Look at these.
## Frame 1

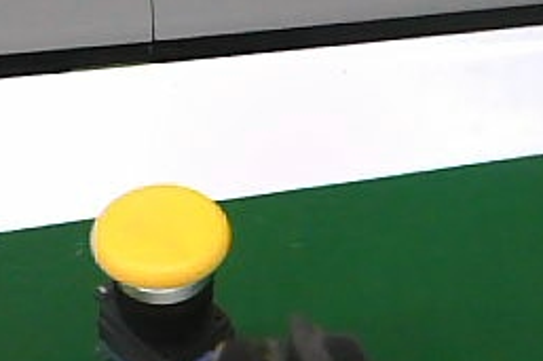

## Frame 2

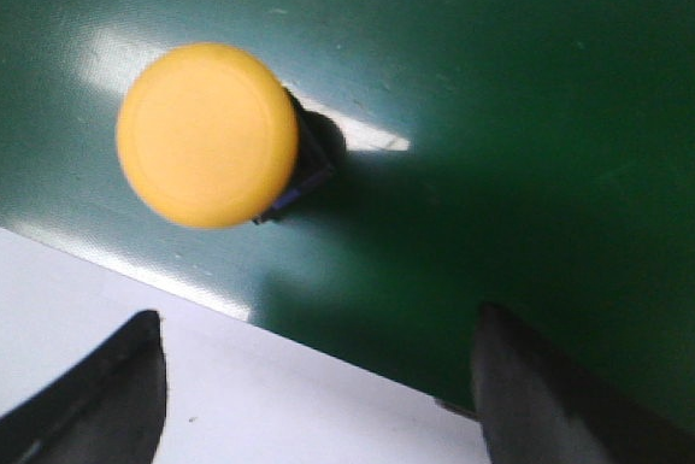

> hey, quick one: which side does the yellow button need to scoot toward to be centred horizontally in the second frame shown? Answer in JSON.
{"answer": "right"}
